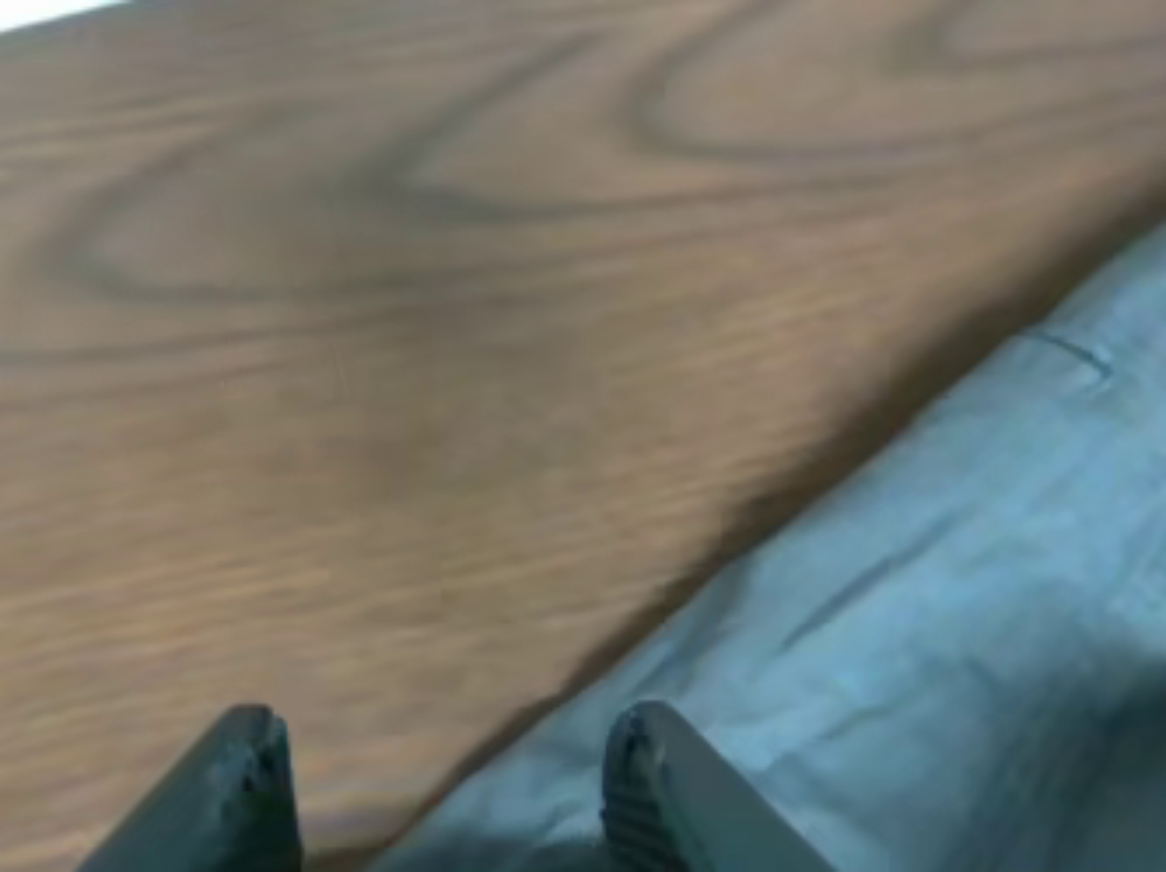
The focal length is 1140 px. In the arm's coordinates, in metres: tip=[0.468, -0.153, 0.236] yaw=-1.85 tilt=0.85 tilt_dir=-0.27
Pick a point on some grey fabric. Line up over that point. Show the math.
Grey fabric: pixel (1122, 674)
Spot straight below the gripper: (451, 805)
Offset right in the picture ≈ 0.176 m
Offset up in the picture ≈ 0.032 m
Picture right, in the arm's axes = (cos(yaw), sin(yaw)) = (cos(-1.85), sin(-1.85)) = (-0.276, -0.961)
Picture up, in the arm's axes = (-sin(yaw), cos(yaw)) = (0.961, -0.276)
Move = offset right × picture right + offset up × picture up = 0.176 × (-0.276, -0.961) + 0.032 × (0.961, -0.276) = (-0.018, -0.178) m
New position = tip + move = (0.468, -0.153) + (-0.018, -0.178) = (0.450, -0.331) m
Distance to move = √((-0.018)² + (-0.178)²) = 0.179 m
Lined up already (within 0.02 m)? 0.179 ≥ 0.02, so no
